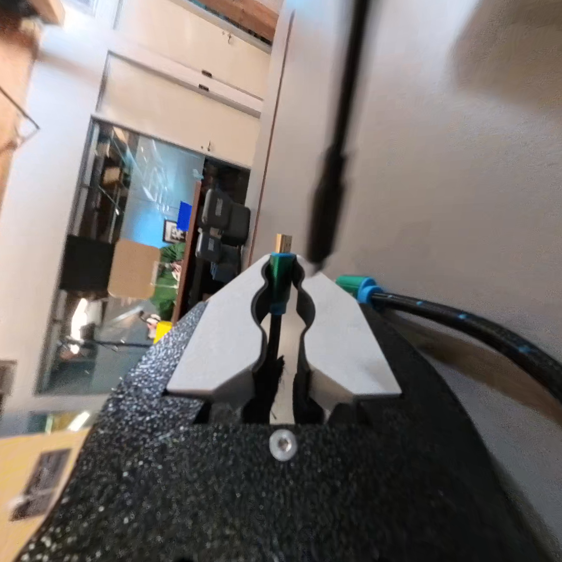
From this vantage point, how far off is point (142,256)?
4.8 feet
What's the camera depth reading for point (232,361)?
0.2 feet
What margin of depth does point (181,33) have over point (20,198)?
2.3 feet
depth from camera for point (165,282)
5.5 feet
